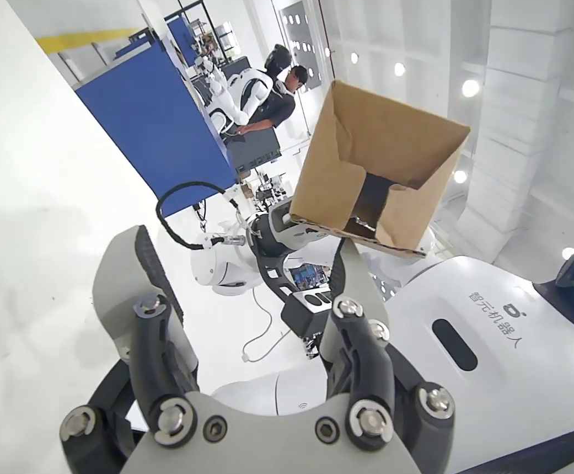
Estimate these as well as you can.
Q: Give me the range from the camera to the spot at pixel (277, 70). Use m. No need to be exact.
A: Estimated at 2.23 m.
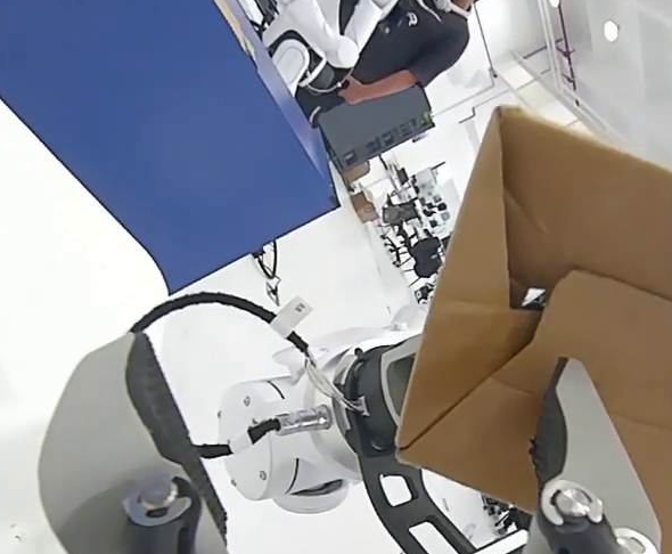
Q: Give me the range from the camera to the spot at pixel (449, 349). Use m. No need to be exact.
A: Estimated at 0.13 m.
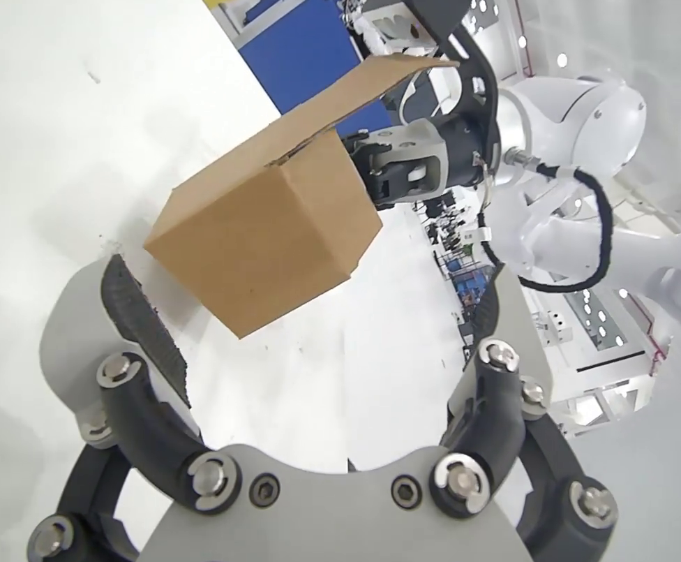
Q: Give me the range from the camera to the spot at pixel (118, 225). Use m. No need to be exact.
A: Estimated at 0.20 m.
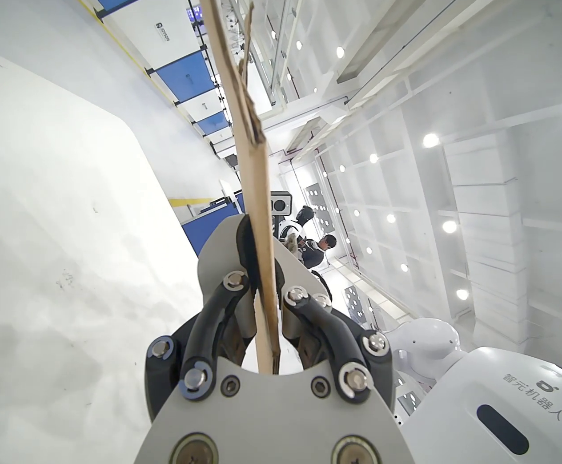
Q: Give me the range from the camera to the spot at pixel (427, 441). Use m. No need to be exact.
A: Estimated at 0.27 m.
